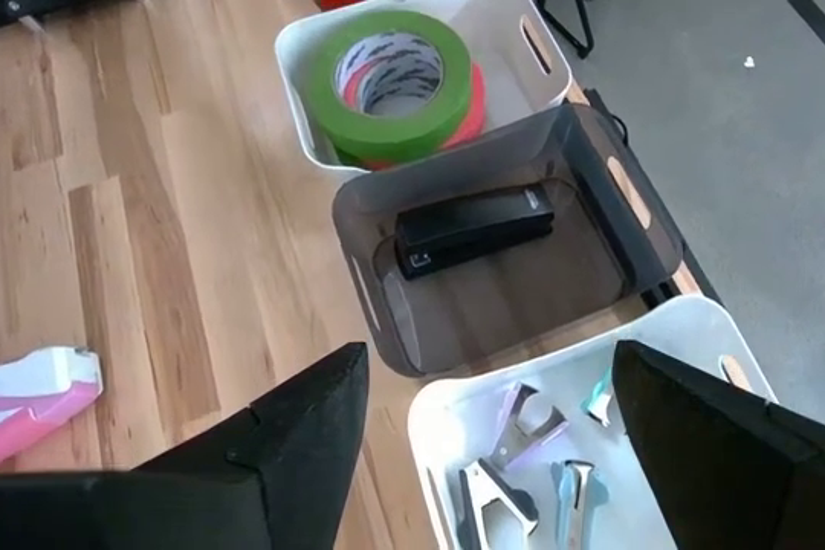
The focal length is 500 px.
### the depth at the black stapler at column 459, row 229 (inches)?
13.6 inches

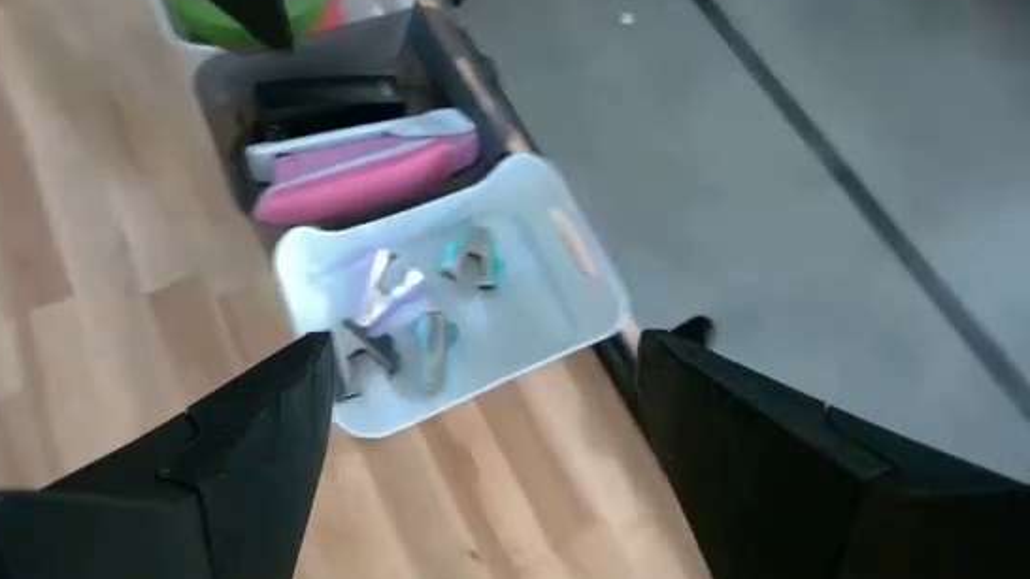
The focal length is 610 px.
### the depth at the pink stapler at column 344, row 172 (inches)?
16.8 inches

